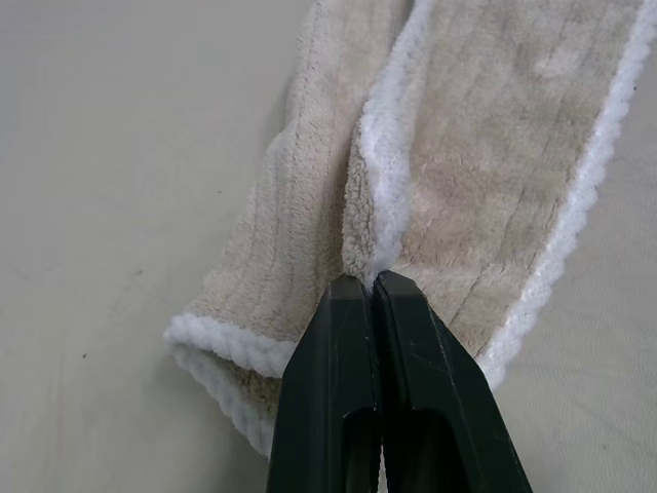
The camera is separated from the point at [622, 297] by 11.9 centimetres.
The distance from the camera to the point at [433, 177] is 12.7 centimetres.
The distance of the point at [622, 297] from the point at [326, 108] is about 10.7 centimetres.
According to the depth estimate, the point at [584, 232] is 12.5 centimetres from the camera.
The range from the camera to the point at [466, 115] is 13.8 centimetres.
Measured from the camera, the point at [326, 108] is 13.3 centimetres away.
